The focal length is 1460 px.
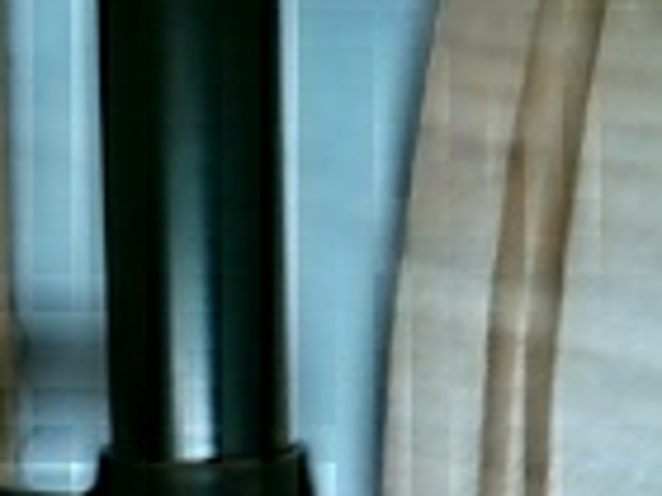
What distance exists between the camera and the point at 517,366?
0.236 metres

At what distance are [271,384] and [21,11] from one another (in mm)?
108

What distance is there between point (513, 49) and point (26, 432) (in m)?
0.104

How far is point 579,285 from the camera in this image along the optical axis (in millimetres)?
235

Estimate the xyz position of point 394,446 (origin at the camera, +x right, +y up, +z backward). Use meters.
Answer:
(0.010, -0.032, -0.238)

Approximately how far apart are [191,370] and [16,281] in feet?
0.308

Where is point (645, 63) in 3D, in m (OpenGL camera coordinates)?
(0.048, 0.029, -0.233)

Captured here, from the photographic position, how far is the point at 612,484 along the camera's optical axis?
0.236 m

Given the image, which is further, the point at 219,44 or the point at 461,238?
the point at 461,238

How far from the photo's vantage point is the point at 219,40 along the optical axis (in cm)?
16.3

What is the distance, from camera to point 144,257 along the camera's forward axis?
16.4 cm

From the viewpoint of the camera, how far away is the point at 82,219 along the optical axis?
0.813 feet

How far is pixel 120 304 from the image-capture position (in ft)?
0.545

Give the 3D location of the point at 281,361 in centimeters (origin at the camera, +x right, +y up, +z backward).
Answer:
(-0.6, -1.3, -17.0)

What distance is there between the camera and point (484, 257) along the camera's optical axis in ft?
0.773

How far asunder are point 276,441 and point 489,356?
0.075m

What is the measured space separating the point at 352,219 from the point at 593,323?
4.2 cm

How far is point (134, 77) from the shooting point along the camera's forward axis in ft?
0.537

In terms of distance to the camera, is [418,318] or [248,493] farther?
[418,318]

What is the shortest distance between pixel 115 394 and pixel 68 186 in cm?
8.7
